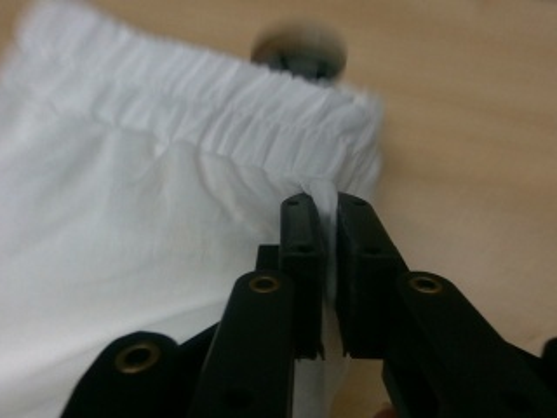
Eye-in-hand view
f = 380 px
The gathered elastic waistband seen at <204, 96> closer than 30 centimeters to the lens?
yes
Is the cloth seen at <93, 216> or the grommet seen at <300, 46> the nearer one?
the cloth
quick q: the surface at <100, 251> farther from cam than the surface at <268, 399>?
yes
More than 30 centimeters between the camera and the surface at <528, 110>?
no
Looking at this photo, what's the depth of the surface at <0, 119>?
17.5 centimeters
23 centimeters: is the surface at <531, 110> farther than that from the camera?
no
